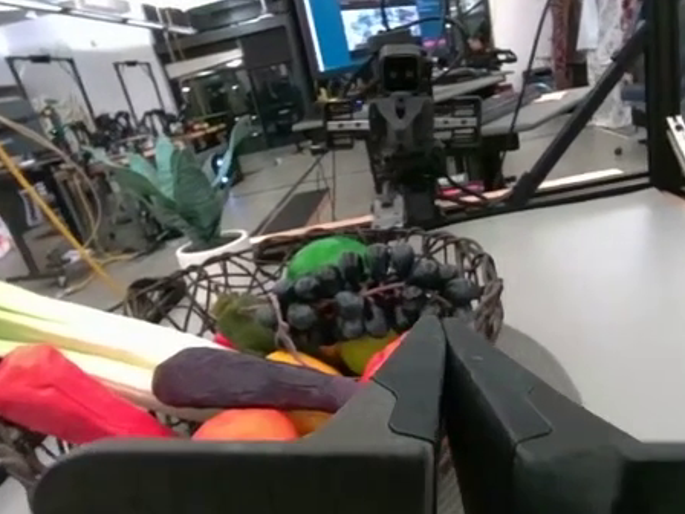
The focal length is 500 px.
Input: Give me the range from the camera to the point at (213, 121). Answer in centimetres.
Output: It's about 605.5 cm away.
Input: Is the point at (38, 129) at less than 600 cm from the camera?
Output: yes
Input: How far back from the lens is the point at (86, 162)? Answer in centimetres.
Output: Close to 502.1 cm.
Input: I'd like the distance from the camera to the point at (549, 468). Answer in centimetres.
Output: The camera is 4.7 cm from the point at (549, 468).
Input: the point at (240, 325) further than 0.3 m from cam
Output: yes
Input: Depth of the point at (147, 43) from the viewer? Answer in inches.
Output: Around 228.9 in.
